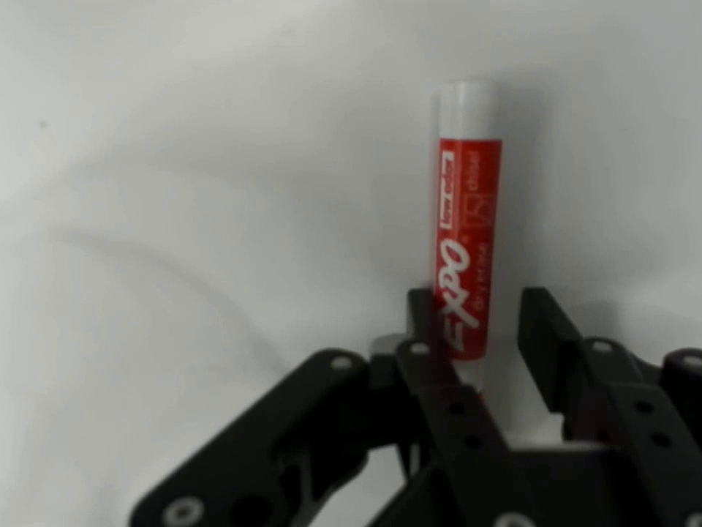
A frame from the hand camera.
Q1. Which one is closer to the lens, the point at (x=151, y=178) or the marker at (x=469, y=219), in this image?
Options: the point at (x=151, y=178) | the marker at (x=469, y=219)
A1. the marker at (x=469, y=219)

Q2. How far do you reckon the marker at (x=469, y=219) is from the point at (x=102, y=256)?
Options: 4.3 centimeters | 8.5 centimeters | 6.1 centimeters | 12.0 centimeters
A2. 12.0 centimeters

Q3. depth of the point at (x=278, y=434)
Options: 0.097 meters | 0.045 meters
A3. 0.097 meters

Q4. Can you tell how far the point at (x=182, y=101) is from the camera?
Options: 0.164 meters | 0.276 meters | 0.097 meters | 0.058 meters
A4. 0.164 meters

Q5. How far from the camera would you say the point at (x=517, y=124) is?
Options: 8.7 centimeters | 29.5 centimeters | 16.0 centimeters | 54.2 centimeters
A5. 16.0 centimeters

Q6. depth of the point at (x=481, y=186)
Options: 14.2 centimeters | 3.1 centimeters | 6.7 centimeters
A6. 14.2 centimeters

